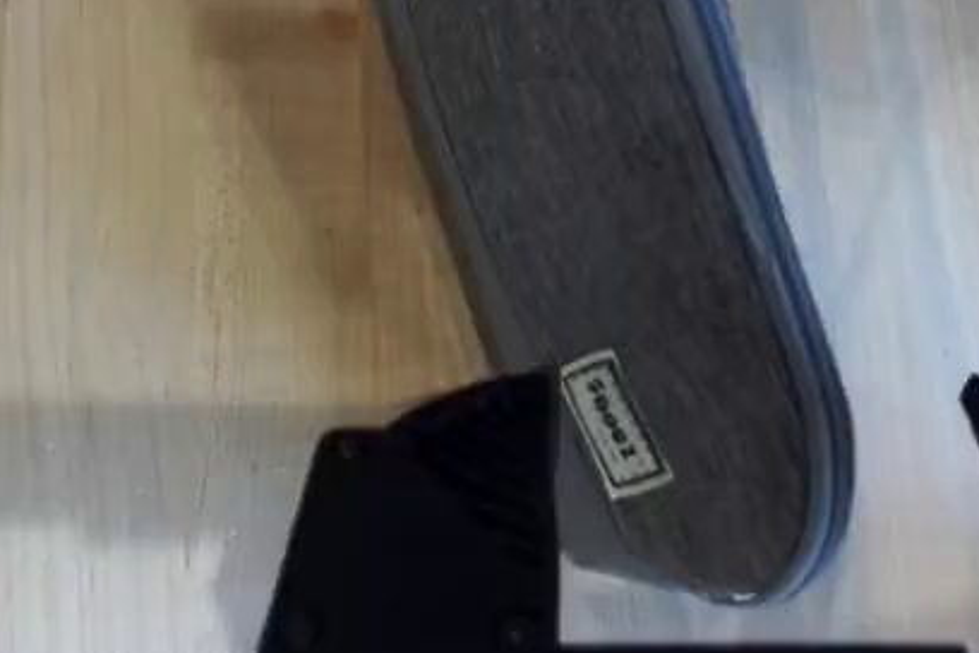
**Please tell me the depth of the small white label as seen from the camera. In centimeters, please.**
22.1 centimeters

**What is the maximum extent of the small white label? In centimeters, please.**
3.8 centimeters

